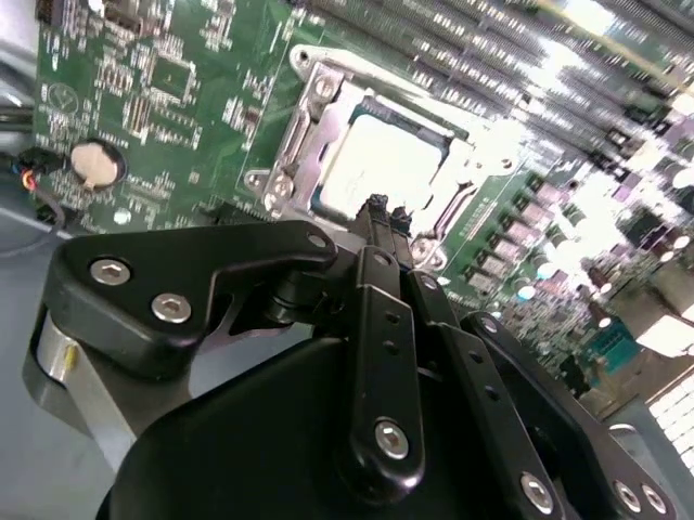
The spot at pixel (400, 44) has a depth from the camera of 6.2 in.
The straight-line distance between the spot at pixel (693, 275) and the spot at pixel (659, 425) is 2.8 in.
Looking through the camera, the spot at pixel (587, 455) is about 3.3 in away.
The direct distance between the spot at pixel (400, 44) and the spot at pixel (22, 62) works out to 6.5 in.
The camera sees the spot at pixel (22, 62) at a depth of 7.3 in.
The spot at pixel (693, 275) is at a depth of 7.4 in.
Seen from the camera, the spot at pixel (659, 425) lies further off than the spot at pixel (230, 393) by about 5.1 in.
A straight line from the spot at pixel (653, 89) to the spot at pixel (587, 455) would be 5.7 in long.
